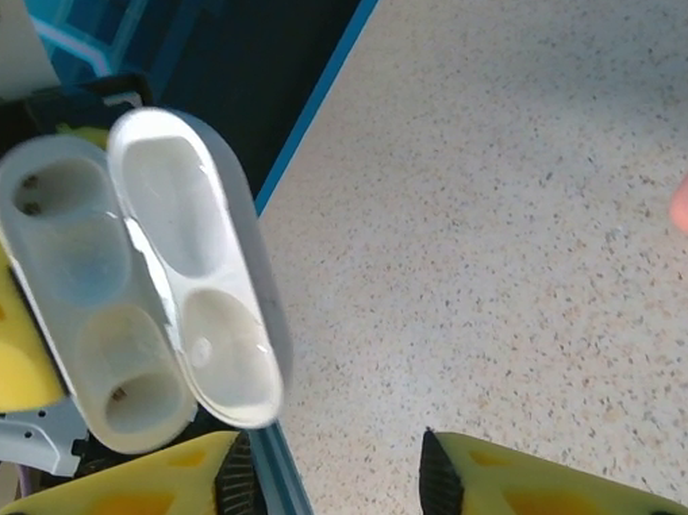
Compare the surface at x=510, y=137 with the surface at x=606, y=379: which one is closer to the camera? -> surface at x=606, y=379
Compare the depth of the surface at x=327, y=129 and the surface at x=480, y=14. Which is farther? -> surface at x=327, y=129
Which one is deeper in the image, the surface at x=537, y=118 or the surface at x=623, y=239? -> surface at x=537, y=118
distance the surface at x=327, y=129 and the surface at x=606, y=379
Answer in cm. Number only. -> 44.5
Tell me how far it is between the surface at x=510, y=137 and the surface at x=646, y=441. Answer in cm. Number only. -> 21.7
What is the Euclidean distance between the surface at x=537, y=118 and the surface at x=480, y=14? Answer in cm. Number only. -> 14.9
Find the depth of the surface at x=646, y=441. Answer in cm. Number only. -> 23.6
